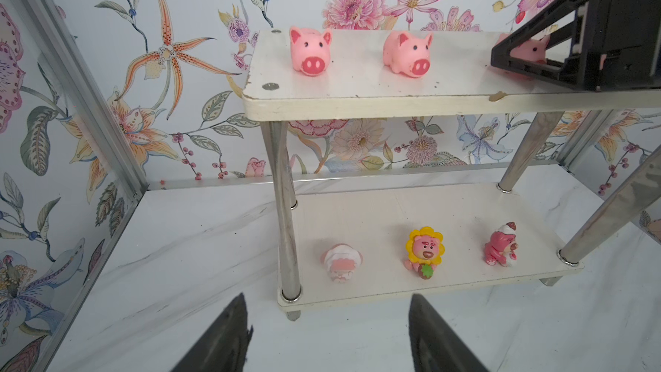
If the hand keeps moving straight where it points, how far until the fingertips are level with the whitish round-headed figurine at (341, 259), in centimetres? 18.7 centimetres.
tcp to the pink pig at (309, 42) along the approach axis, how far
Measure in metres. 0.143 metres.
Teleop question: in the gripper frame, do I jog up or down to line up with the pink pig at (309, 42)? Up.
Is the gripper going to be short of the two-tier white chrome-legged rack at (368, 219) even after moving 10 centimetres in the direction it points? Yes.
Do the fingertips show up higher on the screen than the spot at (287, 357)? Yes.
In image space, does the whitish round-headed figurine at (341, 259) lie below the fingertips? No.
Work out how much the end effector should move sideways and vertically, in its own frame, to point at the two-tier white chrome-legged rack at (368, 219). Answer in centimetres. Right 7.2 centimetres, down 19.8 centimetres.
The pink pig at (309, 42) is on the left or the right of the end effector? Left.
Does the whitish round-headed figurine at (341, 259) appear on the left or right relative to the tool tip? Right.
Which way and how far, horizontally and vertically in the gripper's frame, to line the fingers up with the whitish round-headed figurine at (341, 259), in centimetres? Right 1.6 centimetres, down 16.8 centimetres.
